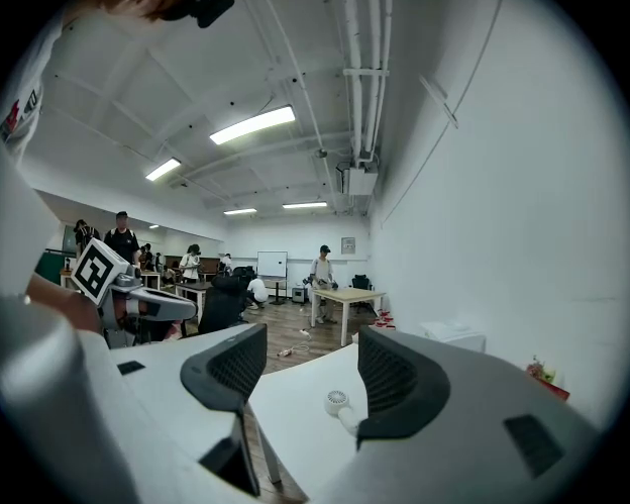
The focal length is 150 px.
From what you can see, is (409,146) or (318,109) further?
(318,109)

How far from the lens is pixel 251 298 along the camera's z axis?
3938 millimetres

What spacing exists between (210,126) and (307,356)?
14.012 ft

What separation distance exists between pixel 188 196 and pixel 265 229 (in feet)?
10.236

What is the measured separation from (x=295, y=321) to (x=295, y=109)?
405.6 centimetres

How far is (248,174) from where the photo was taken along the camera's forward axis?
3.574 meters

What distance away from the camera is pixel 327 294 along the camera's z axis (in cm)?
260.2

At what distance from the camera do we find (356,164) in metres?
2.318

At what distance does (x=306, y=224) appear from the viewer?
216.09 inches

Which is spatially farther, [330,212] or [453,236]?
[330,212]

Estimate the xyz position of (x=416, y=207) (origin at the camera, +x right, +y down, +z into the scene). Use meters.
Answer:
(1.119, -0.489, 1.498)

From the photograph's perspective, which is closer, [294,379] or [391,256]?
[294,379]

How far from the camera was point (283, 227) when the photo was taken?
5.658m

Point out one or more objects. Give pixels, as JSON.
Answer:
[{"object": "fan", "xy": [339, 406]}]

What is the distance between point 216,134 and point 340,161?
2.372 meters

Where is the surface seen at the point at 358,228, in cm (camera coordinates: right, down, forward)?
(149.4, -78.9, 511.3)

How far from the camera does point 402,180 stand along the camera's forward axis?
1.836m

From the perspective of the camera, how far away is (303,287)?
528.2 centimetres
